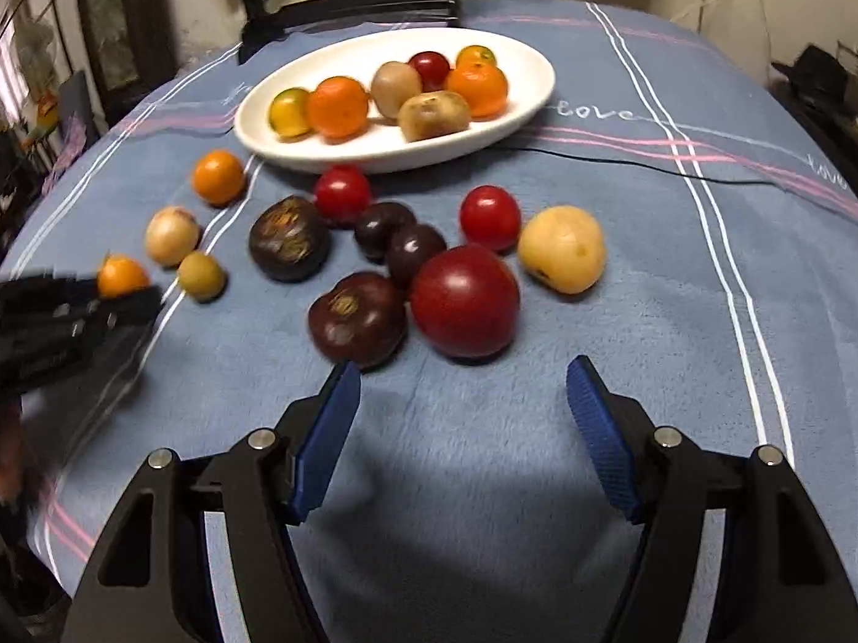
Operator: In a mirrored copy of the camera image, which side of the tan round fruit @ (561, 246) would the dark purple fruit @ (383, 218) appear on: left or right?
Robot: Right
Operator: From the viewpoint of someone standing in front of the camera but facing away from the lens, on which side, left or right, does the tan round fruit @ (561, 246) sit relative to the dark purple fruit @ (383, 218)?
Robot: Right
